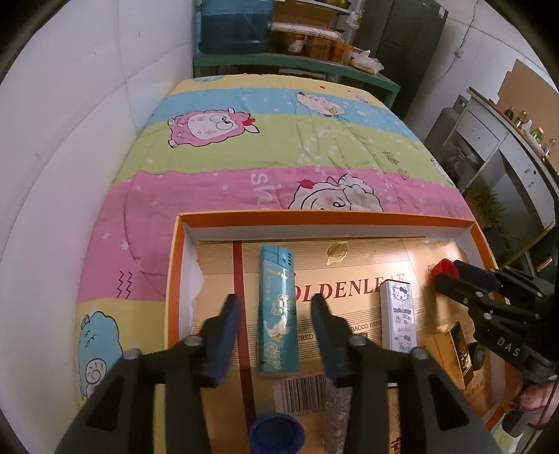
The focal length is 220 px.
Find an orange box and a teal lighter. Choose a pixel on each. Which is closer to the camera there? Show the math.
Orange box: pixel (325, 221), depth ≈ 14.5 cm
Teal lighter: pixel (277, 314), depth ≈ 11.6 cm
Depths: 11.6 < 14.5
Answer: teal lighter
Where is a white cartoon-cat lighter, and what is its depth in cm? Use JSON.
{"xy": [398, 316], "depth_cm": 12.3}
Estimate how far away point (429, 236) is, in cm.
18.1
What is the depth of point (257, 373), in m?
0.11
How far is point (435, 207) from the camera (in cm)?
21.7
